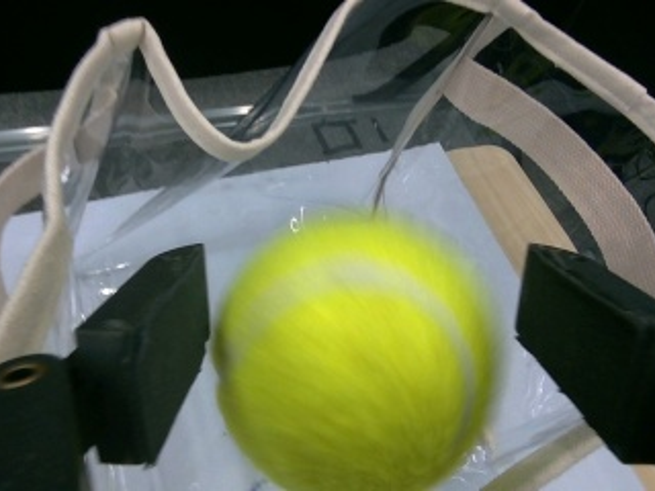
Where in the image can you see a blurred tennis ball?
(359, 354)

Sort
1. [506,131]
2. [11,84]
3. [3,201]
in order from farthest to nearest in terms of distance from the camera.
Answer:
[11,84] → [506,131] → [3,201]

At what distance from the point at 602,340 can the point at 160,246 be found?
0.308 m

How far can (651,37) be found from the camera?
43.98 inches

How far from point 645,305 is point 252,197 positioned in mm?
320

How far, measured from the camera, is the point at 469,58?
21.9cm

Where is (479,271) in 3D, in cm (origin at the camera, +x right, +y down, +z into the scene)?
(12.7, 2.1, 37.2)

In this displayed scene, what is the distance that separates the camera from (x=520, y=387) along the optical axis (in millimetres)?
327

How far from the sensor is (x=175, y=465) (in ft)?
0.863

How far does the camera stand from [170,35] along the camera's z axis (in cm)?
97.7

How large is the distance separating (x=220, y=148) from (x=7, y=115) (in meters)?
1.342

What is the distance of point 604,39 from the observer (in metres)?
1.139

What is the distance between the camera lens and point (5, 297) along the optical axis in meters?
0.139

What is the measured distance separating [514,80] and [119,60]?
0.178m

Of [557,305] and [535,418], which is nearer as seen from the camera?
[557,305]

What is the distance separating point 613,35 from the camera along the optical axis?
3.691 ft

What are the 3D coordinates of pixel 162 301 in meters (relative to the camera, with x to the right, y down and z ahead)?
(-0.028, 0.009, 0.074)

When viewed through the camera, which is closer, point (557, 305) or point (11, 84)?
point (557, 305)
